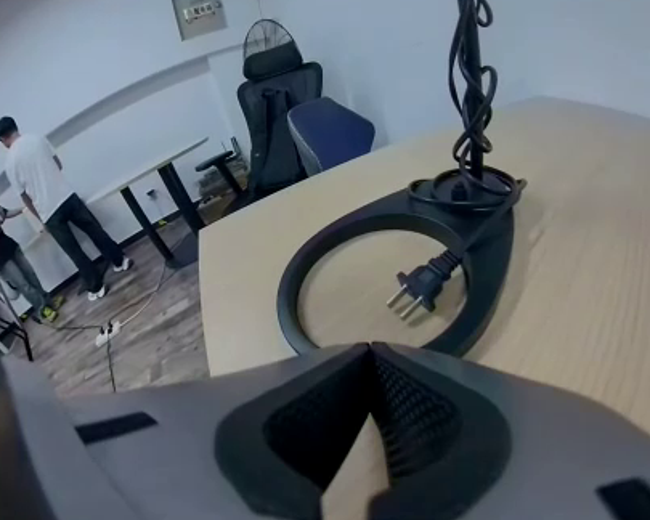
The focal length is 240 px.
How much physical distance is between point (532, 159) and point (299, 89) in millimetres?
1215

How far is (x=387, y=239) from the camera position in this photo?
0.643 feet

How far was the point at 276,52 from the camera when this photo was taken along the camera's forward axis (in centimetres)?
102.9

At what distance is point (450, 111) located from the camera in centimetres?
85.6

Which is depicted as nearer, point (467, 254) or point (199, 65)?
point (467, 254)

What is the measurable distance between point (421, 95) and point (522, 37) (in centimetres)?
56.7

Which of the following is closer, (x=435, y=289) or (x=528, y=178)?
(x=435, y=289)

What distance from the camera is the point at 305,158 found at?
2.302 feet

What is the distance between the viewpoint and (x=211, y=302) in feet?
0.683

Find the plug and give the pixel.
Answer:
(419, 288)

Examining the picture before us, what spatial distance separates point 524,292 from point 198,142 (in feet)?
6.013

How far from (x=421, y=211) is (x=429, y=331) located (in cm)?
10.0

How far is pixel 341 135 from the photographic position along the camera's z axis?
2.691 feet

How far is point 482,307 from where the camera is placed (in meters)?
0.112

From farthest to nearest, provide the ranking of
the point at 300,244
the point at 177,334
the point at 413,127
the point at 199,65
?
the point at 199,65 > the point at 177,334 > the point at 413,127 > the point at 300,244

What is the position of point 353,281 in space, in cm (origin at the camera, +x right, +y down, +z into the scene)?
(2.1, 1.6, 17.5)

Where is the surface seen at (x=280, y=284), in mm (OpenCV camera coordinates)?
(-33, 18, 182)

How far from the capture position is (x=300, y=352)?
138 mm

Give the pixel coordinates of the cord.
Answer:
(466, 16)
